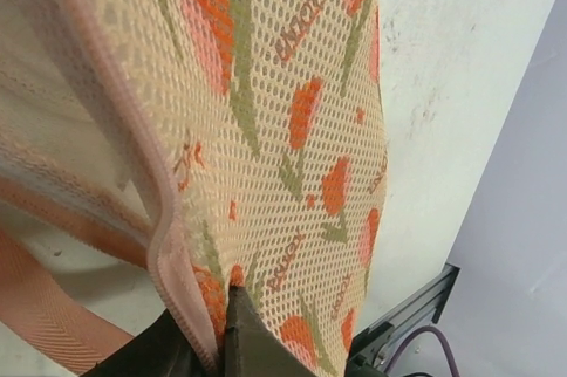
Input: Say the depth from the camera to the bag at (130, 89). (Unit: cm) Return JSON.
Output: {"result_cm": 8.5}
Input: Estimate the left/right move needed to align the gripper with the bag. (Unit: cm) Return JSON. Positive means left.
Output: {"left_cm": 1.3}
